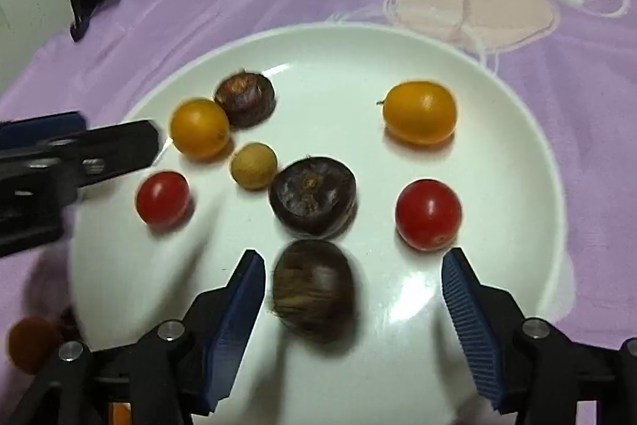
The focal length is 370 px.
### With the gripper camera view in mind, would the red tomato at (426, 210) be wider than 0.01 metres? Answer yes or no.
Yes

### Taking the yellow fruit at (420, 112) as the fixed target, in which direction, right or left, must the white oval plate at (305, 408) travel within the frame?
Right

### Horizontally, relative to the red tomato at (426, 210), is the white oval plate at (305, 408) left or right in the picture?
Left

